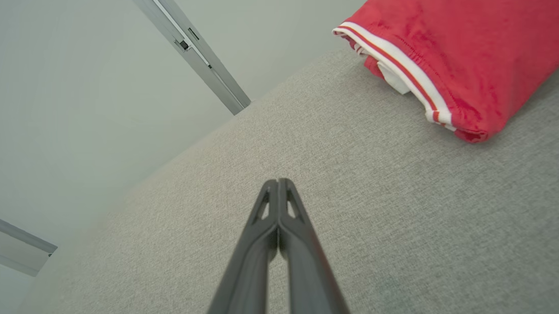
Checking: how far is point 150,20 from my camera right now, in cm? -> 56.3 cm.
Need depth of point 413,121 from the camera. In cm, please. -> 21.2 cm.
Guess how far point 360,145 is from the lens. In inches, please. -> 8.8 in.
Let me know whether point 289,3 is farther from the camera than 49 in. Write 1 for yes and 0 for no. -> 0
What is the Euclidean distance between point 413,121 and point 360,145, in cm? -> 4.6 cm.
